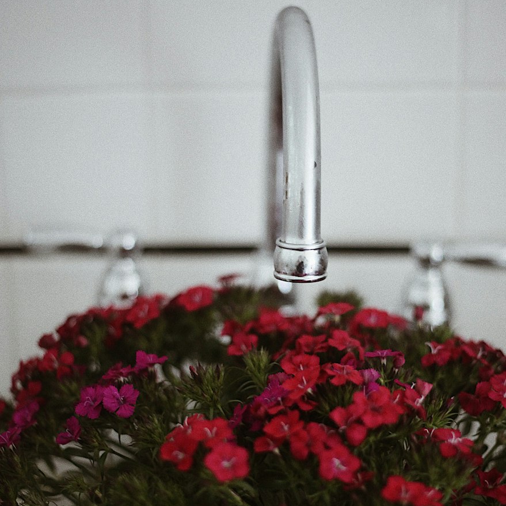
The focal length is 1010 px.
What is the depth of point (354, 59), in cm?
85.1
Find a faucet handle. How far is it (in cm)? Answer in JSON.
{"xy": [433, 278], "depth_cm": 81.6}
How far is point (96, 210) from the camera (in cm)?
88.5
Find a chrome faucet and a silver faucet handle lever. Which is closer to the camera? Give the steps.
Chrome faucet: at (294, 158), depth ≈ 58.6 cm
Silver faucet handle lever: at (488, 254), depth ≈ 79.1 cm
Comparison: 58.6 < 79.1
Answer: chrome faucet
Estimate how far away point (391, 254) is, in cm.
88.9
